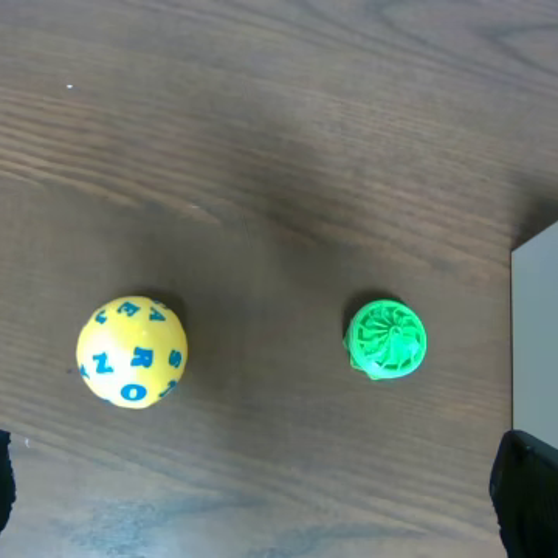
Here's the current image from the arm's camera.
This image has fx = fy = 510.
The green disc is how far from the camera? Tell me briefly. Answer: About 32.7 centimetres from the camera.
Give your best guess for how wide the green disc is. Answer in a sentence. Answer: That'd be about 5.1 centimetres.
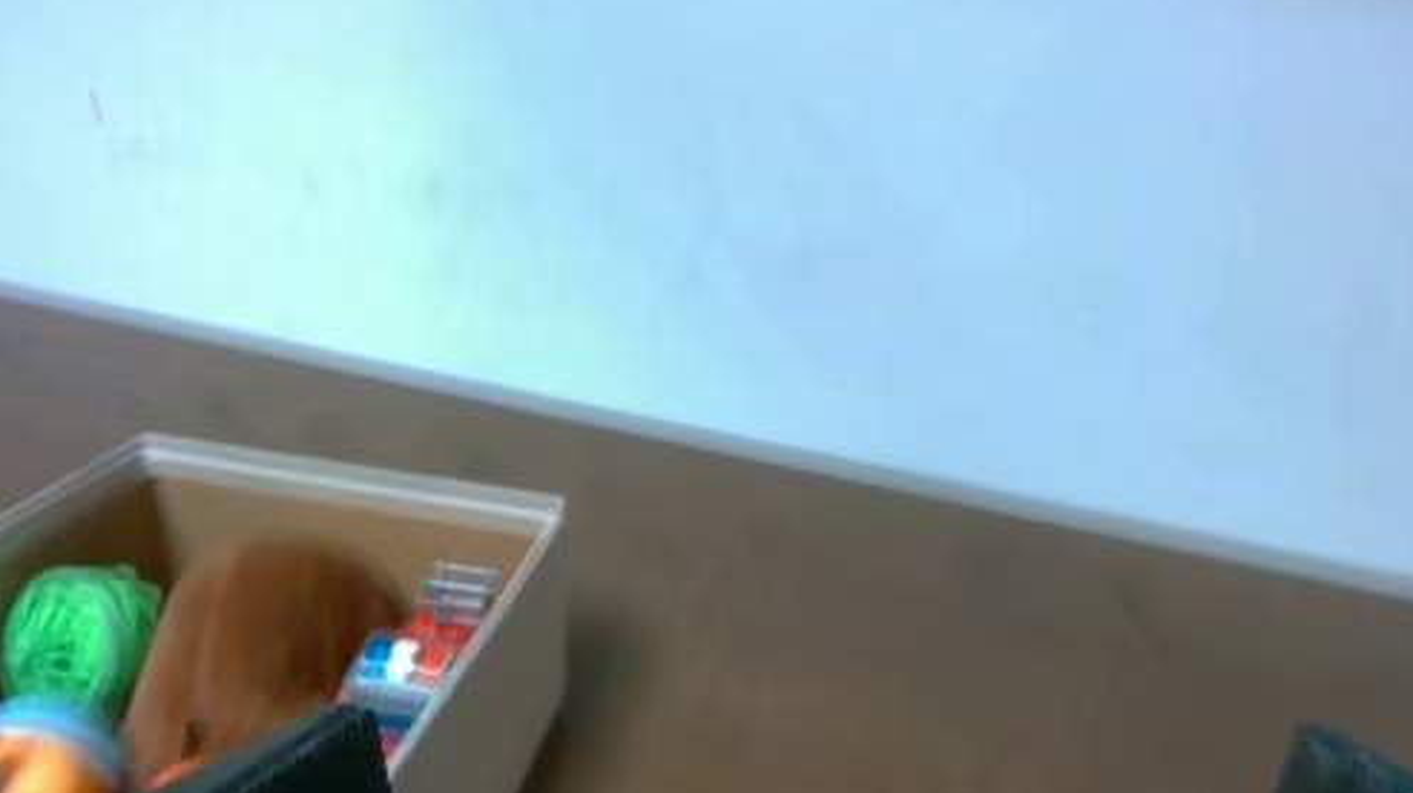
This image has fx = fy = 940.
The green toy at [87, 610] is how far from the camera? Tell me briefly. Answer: About 31.9 centimetres from the camera.
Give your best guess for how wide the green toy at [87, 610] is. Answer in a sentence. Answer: That'd be about 4.6 centimetres.
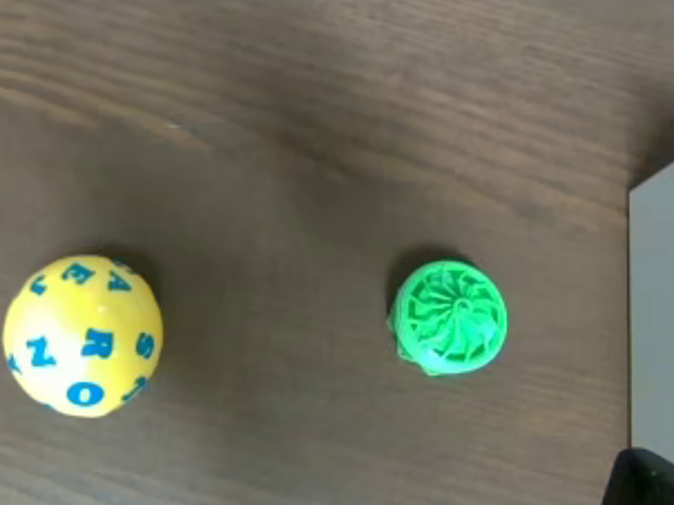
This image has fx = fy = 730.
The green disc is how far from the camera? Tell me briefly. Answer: About 32.6 centimetres from the camera.
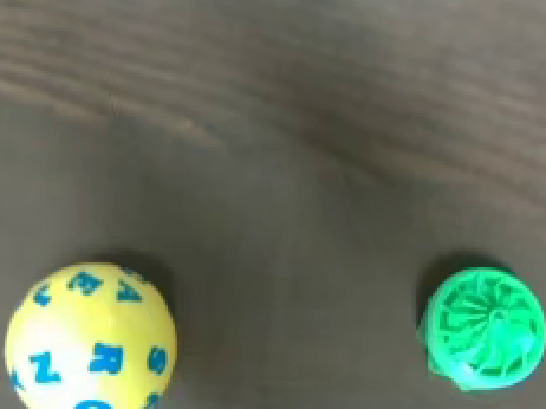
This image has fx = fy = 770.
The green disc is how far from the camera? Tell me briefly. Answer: About 32.2 centimetres from the camera.
